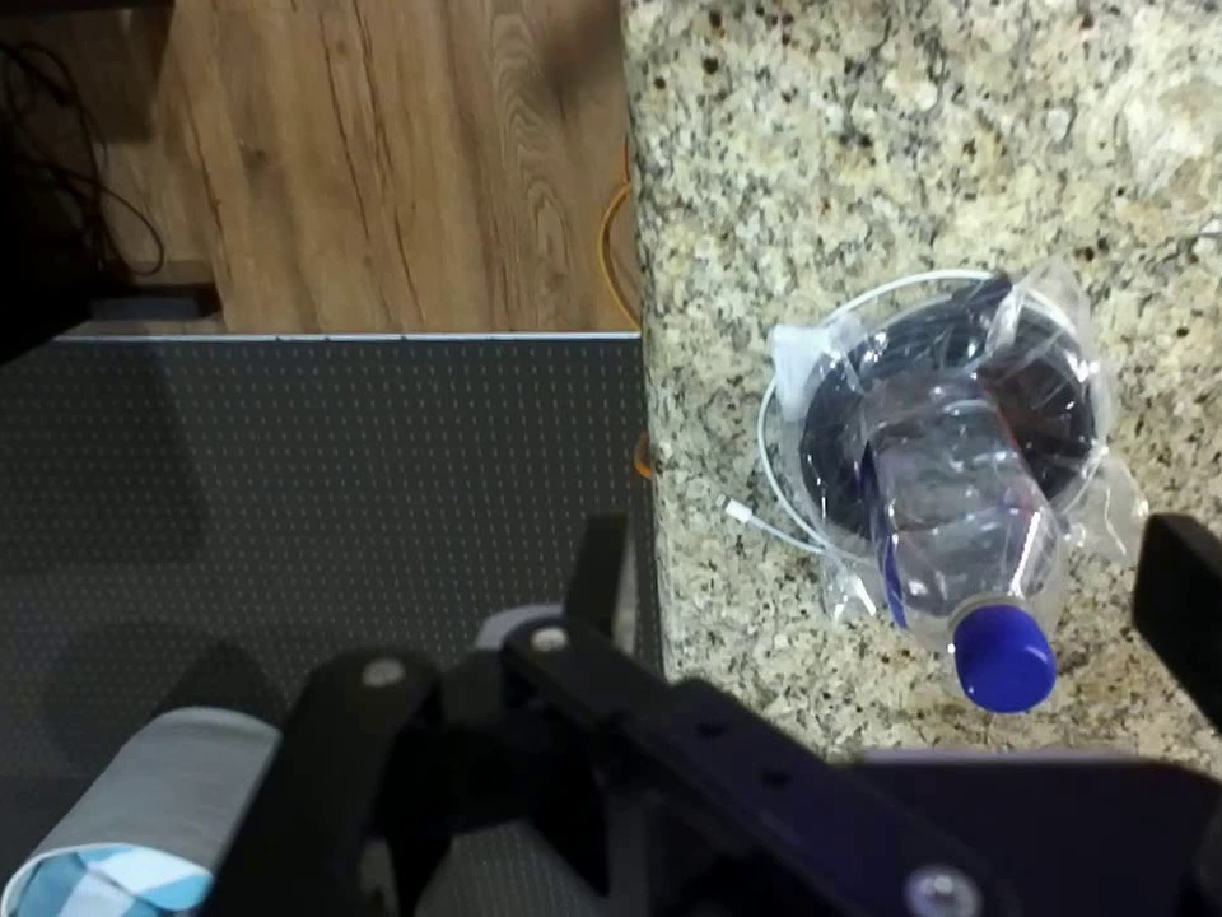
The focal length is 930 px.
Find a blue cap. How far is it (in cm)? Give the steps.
Pixel: (1002, 651)
Opposite edges: (993, 605), (1014, 713)
Size in pixels = √((1014 − 993)² + (713 − 605)²) = 110 px
Actual size ≈ 3.4 cm
Depth = focal length × actual size / size in pixels = 930 × 3.4 / 110 = 28.7 cm
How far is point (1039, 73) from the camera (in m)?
0.377
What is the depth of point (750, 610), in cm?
50.9
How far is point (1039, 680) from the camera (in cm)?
29.1
